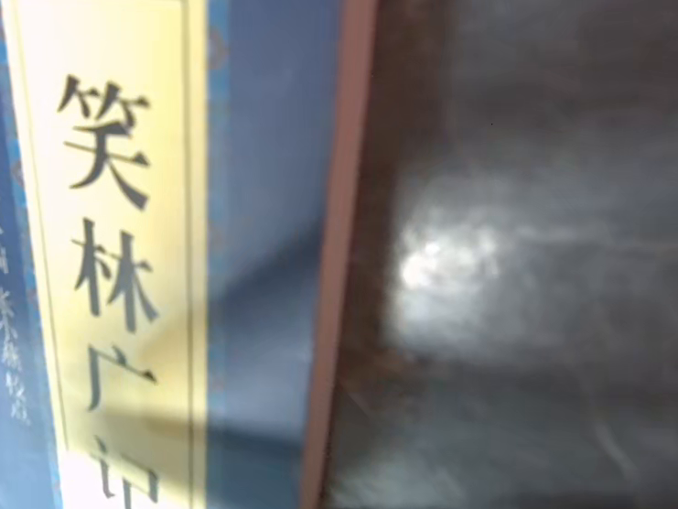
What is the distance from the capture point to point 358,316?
7.8 cm

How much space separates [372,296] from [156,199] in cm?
2.7

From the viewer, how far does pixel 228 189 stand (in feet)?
0.228

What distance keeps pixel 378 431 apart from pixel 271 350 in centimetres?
1.7

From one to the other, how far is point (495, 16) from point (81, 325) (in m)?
0.064

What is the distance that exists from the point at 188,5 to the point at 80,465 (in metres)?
0.075

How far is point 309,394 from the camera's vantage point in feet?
0.257

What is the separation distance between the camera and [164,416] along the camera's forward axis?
8.7cm

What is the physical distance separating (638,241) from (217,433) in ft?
0.171

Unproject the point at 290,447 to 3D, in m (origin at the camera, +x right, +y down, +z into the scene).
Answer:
(-0.007, 0.023, 0.082)

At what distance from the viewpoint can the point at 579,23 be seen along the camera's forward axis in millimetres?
56

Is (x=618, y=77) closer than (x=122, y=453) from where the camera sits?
Yes

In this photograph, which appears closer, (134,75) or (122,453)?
(134,75)

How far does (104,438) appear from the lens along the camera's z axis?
0.309 ft

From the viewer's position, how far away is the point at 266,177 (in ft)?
0.222

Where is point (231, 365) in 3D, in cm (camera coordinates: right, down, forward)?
(-1.4, 1.3, 8.0)

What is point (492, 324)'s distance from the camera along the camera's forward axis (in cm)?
7.1

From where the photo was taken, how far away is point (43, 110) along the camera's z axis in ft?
0.238

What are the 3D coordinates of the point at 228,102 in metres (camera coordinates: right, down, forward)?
(-0.012, -0.015, 0.065)

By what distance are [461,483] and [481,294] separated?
0.078 ft

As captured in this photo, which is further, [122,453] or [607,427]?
[122,453]
